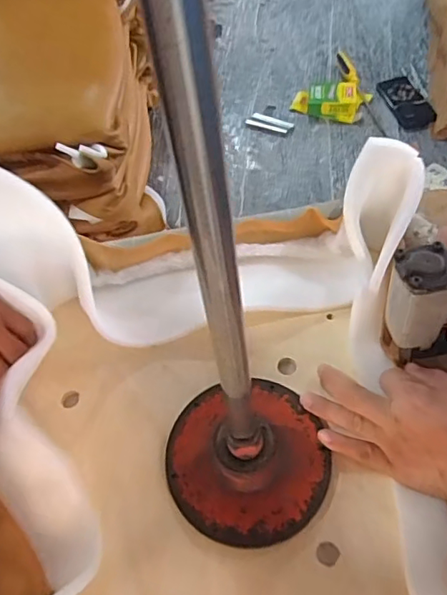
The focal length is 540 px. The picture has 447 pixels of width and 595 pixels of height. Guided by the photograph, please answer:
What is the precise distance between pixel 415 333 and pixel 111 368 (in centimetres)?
30.4

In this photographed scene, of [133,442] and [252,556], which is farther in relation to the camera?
[133,442]

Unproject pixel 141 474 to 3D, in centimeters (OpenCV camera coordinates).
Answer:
(-7.3, 15.7, 49.7)

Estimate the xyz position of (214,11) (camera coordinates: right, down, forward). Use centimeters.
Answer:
(-2.6, -81.7, 148.5)

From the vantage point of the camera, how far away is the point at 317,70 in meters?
1.310

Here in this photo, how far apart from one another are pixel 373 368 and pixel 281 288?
12.6 cm

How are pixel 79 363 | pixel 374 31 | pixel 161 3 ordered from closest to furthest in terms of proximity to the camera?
pixel 161 3 → pixel 79 363 → pixel 374 31

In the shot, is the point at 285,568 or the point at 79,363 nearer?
the point at 285,568

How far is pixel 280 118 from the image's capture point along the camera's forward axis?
124.8 cm

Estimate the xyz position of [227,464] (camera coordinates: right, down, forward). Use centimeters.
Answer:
(0.4, 13.7, 45.8)

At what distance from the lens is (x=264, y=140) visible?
1.216 metres

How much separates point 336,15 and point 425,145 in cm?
54.6

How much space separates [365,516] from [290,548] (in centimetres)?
7.0

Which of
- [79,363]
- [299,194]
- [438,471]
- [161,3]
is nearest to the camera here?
[161,3]

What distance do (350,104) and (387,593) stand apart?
3.336 feet

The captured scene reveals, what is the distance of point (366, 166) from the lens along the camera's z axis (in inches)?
20.08

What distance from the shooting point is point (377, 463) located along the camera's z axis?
0.478 m

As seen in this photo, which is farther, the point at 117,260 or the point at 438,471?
the point at 117,260

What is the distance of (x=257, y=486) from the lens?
19.00 inches

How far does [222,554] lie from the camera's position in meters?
0.463

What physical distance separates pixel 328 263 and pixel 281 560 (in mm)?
302

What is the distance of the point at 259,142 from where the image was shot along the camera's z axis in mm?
1213

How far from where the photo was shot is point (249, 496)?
1.570ft
